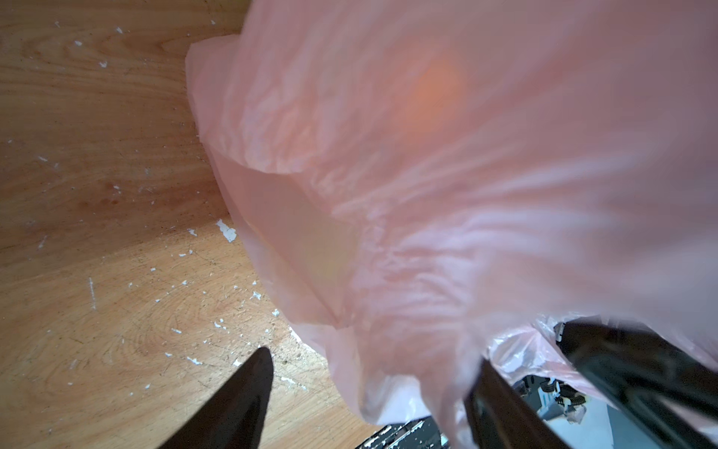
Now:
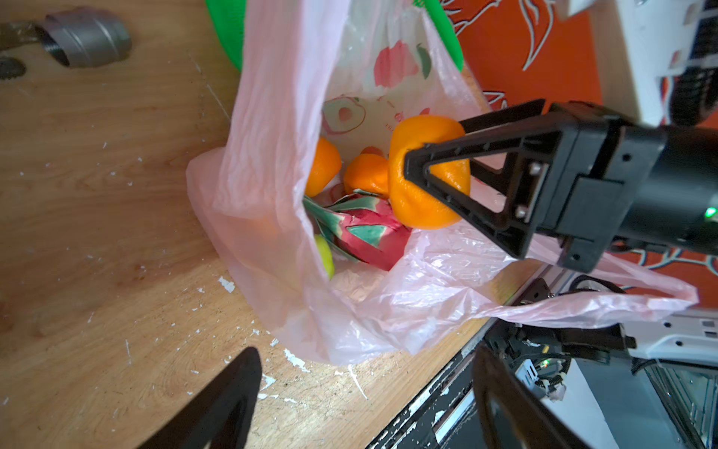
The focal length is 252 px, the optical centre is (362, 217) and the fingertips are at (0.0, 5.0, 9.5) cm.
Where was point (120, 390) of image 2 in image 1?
[80, 338]
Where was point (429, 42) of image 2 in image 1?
out of view
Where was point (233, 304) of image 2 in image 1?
[232, 256]
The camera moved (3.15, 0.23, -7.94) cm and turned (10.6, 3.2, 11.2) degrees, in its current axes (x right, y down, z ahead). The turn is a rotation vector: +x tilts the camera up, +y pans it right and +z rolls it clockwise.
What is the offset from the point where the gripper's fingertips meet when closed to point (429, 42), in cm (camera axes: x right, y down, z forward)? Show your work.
Match in image 1: out of view, so can't triangulate
Estimated depth ≈ 19.4 cm
Right of the camera ≈ 5.1 cm
Down from the camera ≈ -12.7 cm
From the fingertips = (right, down, depth) - fingertips = (5.1, -12.7, 19.4) - (0.0, 5.0, 9.5) = (5.1, -17.7, 9.9) cm
Would the fingertips close on that exact spot? no
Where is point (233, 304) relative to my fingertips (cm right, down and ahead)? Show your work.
Match in image 1: (232, 256)
Lens distortion: small, but non-square pixels can throw off triangulation
Estimated depth ≈ 27.6 cm
Right of the camera ≈ -14.2 cm
Down from the camera ≈ 8.9 cm
From the fingertips = (right, down, depth) - fingertips = (-14.2, 8.9, 27.6) - (0.0, 5.0, 9.5) = (-14.2, 3.9, 18.1) cm
Would the fingertips close on that exact spot? no
